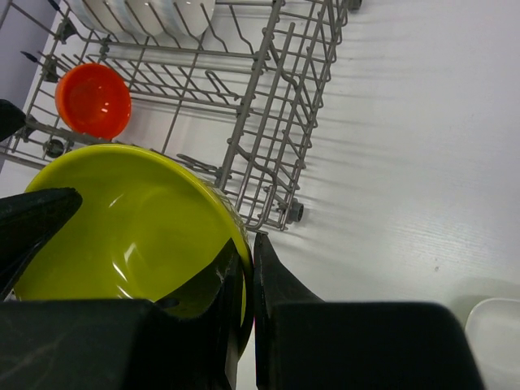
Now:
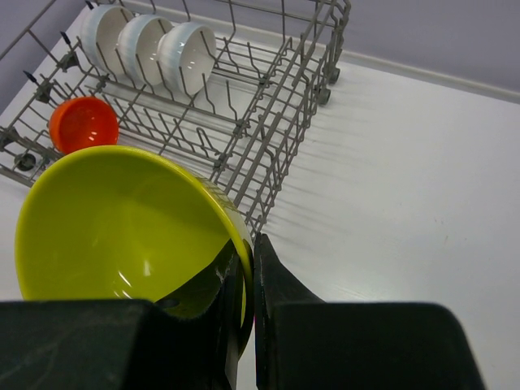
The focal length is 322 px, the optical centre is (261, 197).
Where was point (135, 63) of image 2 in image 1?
[127, 13]
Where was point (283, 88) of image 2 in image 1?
[302, 1]
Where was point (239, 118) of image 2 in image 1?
[255, 50]
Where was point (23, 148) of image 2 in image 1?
[47, 134]
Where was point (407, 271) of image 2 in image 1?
[489, 198]
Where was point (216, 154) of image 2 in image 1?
[236, 99]
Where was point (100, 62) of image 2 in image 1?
[94, 23]
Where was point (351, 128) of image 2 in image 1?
[395, 32]
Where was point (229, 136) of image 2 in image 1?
[248, 74]
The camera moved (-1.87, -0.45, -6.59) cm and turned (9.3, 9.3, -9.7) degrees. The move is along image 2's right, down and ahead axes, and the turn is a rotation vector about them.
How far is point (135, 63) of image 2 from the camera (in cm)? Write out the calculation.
Match in image 1: (127, 13)
Lens distortion: small
Without the rotation = (127, 13) rotated by (-9.3, -9.3, 9.7) degrees = (105, 43)
Shift in x = 105 - 135 = -30 px
Pixels from centre = 105 - 261 = -156 px
Depth = (focal length * move right - pixels from centre * move ahead) / shift = (322 * (-1.87) - (-156) * (-6.59)) / (-30) = (-602.14 - 1028.04) / (-30) = -1630.18 / (-30) = 54.3 cm
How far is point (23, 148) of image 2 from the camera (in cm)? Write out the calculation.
Match in image 1: (47, 134)
Lens distortion: small
Without the rotation = (47, 134) rotated by (-9.3, -9.3, 9.7) degrees = (-18, 139)
Shift in x = -18 - 23 = -41 px
Pixels from centre = -18 - 261 = -279 px
Depth = (focal length * move right - pixels from centre * move ahead) / shift = (322 * (-1.87) - (-279) * (-6.59)) / (-41) = (-602.14 - 1838.61) / (-41) = -2440.75 / (-41) = 59.5 cm
